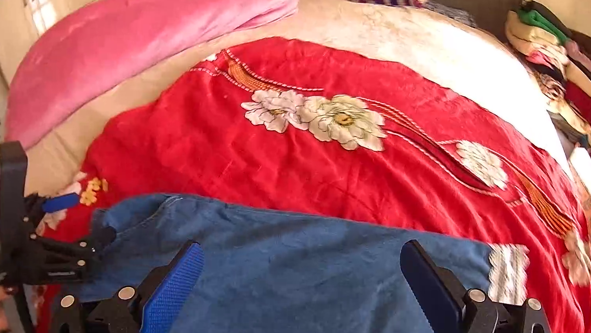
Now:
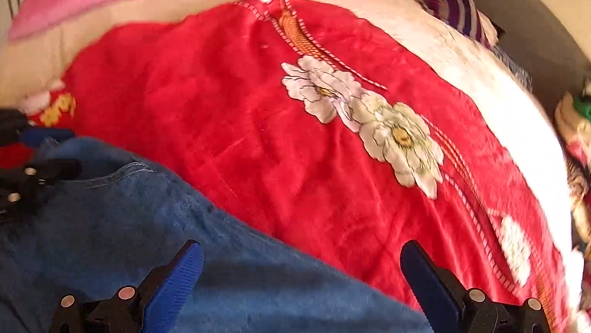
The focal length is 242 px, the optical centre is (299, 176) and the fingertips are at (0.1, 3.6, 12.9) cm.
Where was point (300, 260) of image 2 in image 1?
[291, 217]
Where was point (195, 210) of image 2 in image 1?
[217, 210]
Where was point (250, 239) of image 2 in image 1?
[254, 215]
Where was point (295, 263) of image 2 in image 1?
[287, 219]
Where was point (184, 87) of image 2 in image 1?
[182, 144]
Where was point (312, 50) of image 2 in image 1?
[259, 84]
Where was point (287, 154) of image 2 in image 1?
[262, 160]
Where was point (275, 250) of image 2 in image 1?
[273, 216]
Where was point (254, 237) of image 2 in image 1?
[257, 212]
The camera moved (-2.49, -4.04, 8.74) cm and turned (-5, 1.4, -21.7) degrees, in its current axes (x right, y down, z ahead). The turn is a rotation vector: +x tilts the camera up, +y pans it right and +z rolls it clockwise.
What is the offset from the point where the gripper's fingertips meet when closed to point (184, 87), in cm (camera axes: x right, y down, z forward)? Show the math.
Match in image 1: (182, 144)
Lens distortion: too large to triangulate
Depth ≈ 18.1 cm
Right of the camera ≈ -9.9 cm
Down from the camera ≈ -7.6 cm
Offset = (right, down, depth) − fingertips = (-9.9, -7.6, 18.1) − (0.1, 3.6, 12.9) = (-10.0, -11.2, 5.2) cm
Is that point where the fingertips would close? no
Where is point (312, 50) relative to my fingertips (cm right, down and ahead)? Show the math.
Match in image 1: (259, 84)
Lens distortion: too large to triangulate
Depth ≈ 28.1 cm
Right of the camera ≈ 1.6 cm
Down from the camera ≈ -16.2 cm
Offset = (right, down, depth) − fingertips = (1.6, -16.2, 28.1) − (0.1, 3.6, 12.9) = (1.5, -19.8, 15.2) cm
Is that point where the fingertips would close? no
